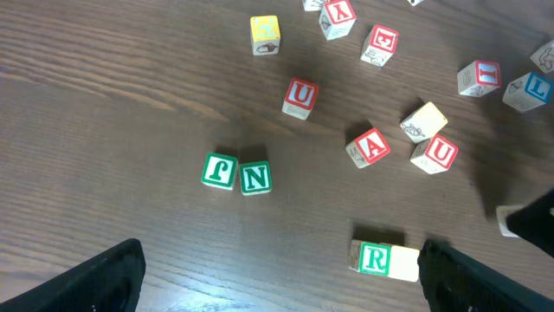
Would the green-edged cube near x=370, y=255 mostly fit inside a crop of the image's left half?
1. yes
2. no
Answer: 2. no
An arm moving in from the image's right side grabs the first object it reaches horizontally. Which is it, the green-edged cube near x=370, y=255 or the green-faced cube near x=220, y=165?
1. the green-edged cube
2. the green-faced cube
Answer: 1. the green-edged cube
In the camera view, which side of the green-faced cube near x=220, y=165, left or right, faces away from the gripper?
1. left
2. right
Answer: 1. left
